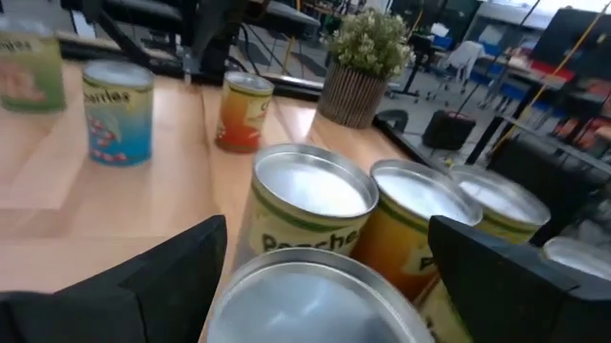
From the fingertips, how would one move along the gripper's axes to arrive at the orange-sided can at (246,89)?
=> Left 0.084m, then up 0.018m, then forward 0.312m
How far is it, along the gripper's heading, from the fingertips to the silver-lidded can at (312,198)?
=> 0.041m
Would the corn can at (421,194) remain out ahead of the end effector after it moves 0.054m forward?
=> Yes
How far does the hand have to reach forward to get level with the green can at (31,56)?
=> 0.283m
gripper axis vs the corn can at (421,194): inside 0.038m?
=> No
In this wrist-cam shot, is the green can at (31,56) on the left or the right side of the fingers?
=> Left
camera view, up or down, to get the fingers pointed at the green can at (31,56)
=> Up
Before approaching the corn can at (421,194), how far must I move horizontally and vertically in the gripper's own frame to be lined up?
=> Right 0.059m, then down 0.021m
